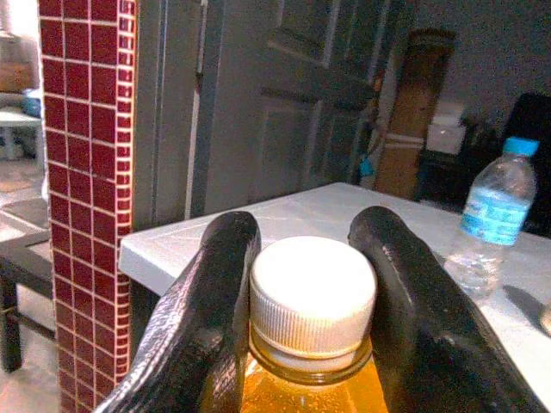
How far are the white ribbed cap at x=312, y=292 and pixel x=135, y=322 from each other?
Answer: 59.3 centimeters.
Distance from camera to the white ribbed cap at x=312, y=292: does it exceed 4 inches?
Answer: No.
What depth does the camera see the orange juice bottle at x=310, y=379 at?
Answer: 6.9 centimeters.
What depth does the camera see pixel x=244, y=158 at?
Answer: 66.6 centimeters.
